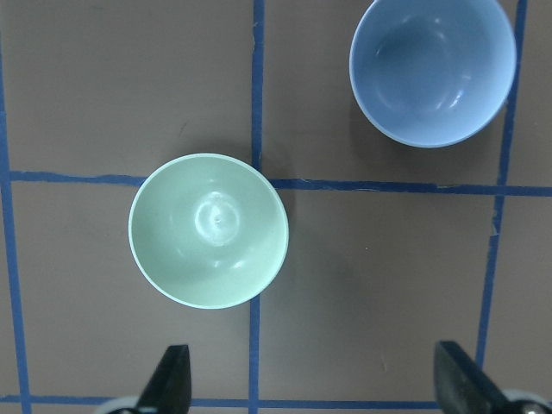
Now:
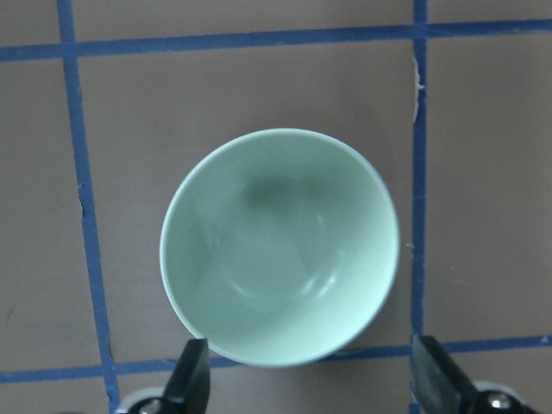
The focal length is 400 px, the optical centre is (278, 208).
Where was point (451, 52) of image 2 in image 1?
out of view
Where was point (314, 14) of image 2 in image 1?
out of view
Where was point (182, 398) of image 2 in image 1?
on the gripper
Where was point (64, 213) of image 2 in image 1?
[240, 45]
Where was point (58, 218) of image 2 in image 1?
[235, 49]
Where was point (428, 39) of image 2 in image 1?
out of view
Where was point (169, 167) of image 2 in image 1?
[329, 15]
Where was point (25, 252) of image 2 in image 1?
[204, 74]
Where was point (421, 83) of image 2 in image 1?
out of view
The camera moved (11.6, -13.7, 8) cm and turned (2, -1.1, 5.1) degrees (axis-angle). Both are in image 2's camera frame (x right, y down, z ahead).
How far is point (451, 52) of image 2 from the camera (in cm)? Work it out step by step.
In image 1: out of view, so can't triangulate
Depth ≈ 27.9 cm
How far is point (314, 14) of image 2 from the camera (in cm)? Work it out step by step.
In image 1: out of view, so can't triangulate
Depth ≈ 27.3 cm
